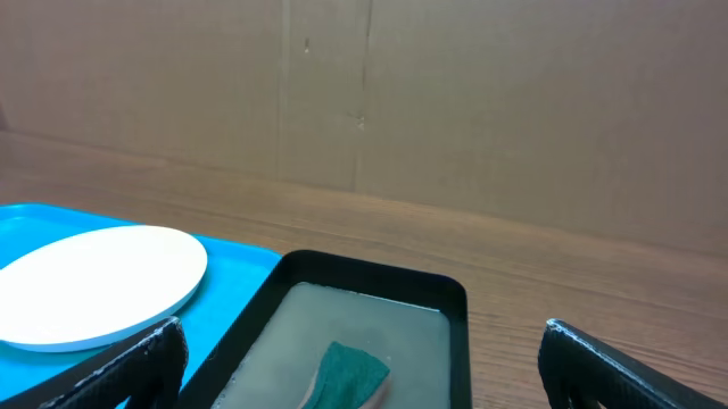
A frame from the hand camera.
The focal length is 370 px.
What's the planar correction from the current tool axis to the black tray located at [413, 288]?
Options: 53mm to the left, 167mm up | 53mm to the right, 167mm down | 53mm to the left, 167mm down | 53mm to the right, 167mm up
53mm to the right, 167mm down
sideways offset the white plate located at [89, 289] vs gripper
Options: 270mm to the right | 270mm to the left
270mm to the left
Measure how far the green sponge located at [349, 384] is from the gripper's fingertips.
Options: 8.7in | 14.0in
8.7in
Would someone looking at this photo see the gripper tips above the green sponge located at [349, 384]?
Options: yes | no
yes
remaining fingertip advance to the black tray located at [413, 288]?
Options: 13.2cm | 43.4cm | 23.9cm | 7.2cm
23.9cm
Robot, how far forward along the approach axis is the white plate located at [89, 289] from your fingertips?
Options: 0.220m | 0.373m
0.220m
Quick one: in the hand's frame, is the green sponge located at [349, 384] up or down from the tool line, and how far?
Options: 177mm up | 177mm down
177mm down
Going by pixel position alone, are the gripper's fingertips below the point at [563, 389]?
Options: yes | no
no
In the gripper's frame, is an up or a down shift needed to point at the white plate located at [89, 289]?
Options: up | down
down
